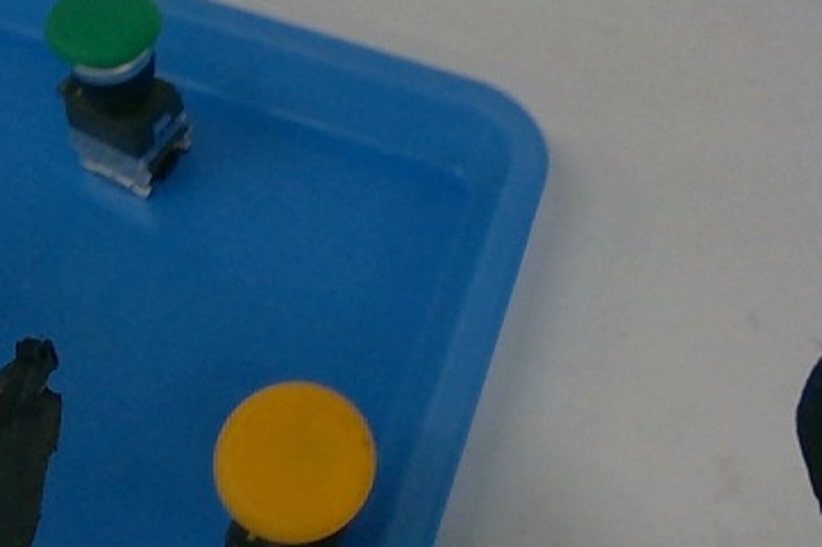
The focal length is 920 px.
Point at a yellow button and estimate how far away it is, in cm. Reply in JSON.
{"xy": [296, 445], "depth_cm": 22.3}
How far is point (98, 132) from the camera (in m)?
0.33
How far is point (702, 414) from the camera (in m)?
0.31
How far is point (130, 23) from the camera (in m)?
0.30
